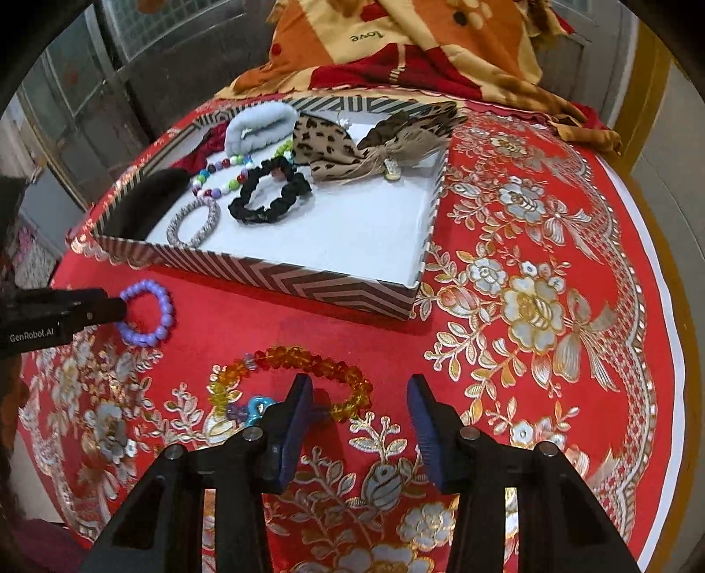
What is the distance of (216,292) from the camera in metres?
0.167

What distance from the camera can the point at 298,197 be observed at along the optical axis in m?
0.198

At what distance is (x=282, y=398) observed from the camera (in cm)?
13.5

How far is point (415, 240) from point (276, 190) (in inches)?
4.90

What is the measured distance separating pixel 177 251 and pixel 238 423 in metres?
0.112

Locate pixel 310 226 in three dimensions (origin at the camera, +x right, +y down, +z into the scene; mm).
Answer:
(-32, -60, 182)

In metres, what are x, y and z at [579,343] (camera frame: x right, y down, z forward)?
(0.145, 0.020, 0.131)

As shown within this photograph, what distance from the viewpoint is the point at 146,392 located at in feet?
0.456

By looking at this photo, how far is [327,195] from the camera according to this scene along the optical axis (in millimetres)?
197

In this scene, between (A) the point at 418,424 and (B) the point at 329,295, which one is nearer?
(A) the point at 418,424

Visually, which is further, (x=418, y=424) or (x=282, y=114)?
(x=282, y=114)

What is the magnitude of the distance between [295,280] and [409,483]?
0.117 metres

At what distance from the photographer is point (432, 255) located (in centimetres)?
16.7

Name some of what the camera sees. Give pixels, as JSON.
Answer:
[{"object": "orange bead bracelet", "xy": [295, 375]}]

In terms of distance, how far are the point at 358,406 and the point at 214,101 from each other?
62.8cm

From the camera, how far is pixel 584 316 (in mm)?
138

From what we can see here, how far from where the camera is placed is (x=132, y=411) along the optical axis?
133 millimetres

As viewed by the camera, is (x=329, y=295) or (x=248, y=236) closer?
(x=329, y=295)
